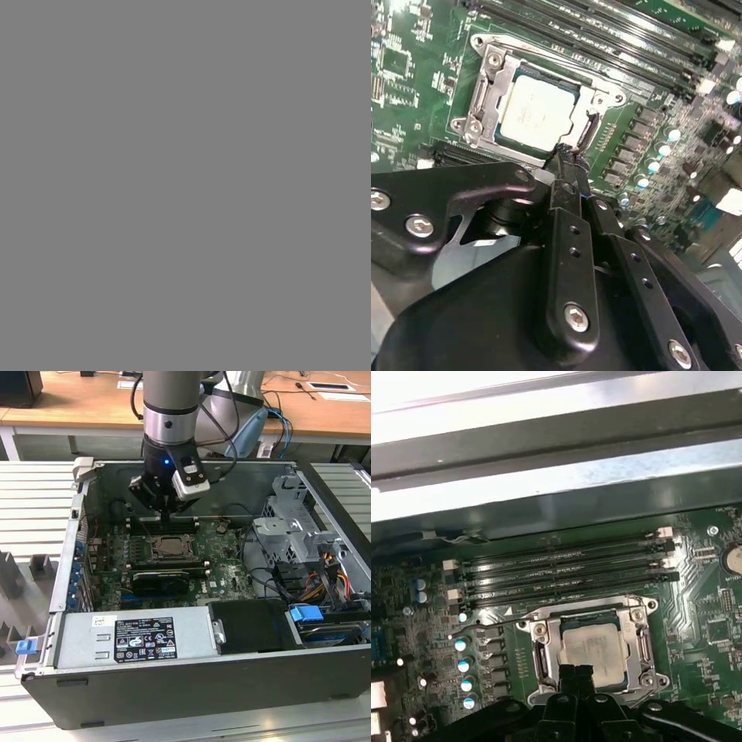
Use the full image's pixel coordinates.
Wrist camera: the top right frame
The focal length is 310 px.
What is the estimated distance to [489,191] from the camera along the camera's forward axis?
0.094 meters

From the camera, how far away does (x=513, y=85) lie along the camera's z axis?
18.8 centimetres

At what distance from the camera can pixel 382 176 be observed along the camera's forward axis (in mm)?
75

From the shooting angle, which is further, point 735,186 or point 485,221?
point 735,186

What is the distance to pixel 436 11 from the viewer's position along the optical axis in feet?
0.558

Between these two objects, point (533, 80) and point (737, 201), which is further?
point (737, 201)

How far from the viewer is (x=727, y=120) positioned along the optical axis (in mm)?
212

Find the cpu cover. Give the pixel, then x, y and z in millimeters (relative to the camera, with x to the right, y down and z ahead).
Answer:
(592,96), at (22, -55, 192)

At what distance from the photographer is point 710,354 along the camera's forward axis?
0.082 metres

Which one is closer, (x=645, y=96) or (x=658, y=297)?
(x=658, y=297)

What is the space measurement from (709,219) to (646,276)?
0.613 ft

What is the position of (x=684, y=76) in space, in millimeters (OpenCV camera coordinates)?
(79, -66, 189)

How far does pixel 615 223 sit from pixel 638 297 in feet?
0.138

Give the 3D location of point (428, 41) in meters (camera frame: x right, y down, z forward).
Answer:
(-0.077, -0.086, 0.178)

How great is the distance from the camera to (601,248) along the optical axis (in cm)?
10.3

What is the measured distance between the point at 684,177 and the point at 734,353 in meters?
0.174

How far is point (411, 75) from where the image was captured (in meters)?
0.188
